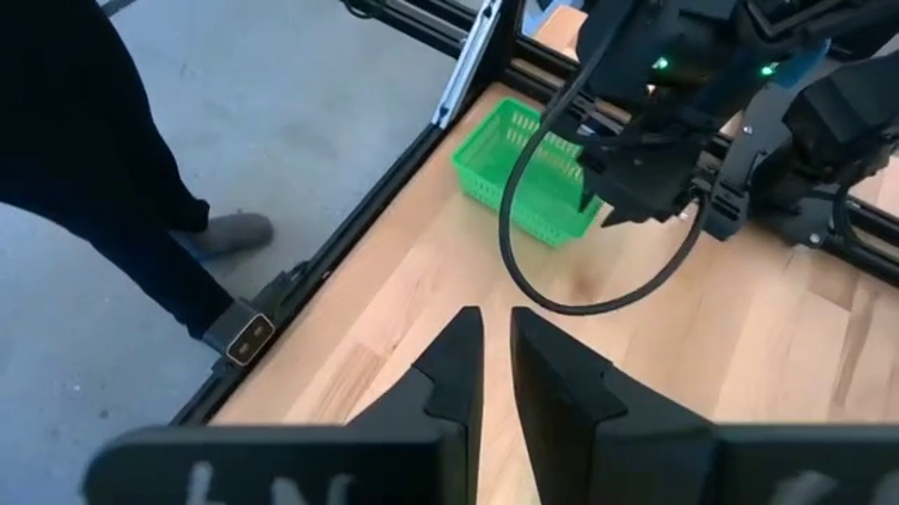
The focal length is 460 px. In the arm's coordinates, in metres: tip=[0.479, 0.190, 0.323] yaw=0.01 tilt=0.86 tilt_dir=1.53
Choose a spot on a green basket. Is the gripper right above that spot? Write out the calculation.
Green basket: at (485, 147)
Going straight down, the gripper lands at: (435, 453)
Offset right in the picture ≈ 0.050 m
Offset up in the picture ≈ 0.313 m
Picture right, in the arm's axes = (cos(yaw), sin(yaw)) = (cos(0.01), sin(0.01)) = (1.000, 0.010)
Picture up, in the arm's axes = (-sin(yaw), cos(yaw)) = (-0.010, 1.000)
Move = offset right × picture right + offset up × picture up = 0.050 × (1.000, 0.010) + 0.313 × (-0.010, 1.000) = (0.047, 0.314) m
Target = tip + move = (0.479, 0.190) + (0.047, 0.314) = (0.526, 0.504) m
Distance to move = √(0.047² + 0.314²) = 0.317 m
Lined up (within 0.02 m)? 0.317 ≥ 0.02, so no
